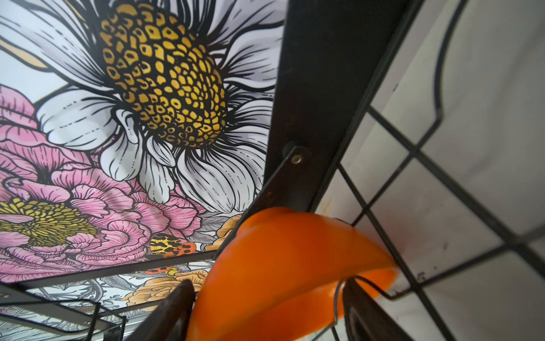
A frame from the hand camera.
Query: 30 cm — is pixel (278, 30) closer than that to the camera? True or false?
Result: true
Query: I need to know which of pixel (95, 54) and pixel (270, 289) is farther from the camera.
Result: pixel (95, 54)
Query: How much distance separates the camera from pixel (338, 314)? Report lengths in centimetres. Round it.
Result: 14 cm
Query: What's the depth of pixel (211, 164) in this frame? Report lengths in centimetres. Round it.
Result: 21 cm
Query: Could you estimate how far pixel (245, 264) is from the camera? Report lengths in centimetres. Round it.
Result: 7 cm
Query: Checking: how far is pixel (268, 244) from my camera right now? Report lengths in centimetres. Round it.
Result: 8 cm
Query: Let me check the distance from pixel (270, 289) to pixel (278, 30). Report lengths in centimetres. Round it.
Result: 15 cm
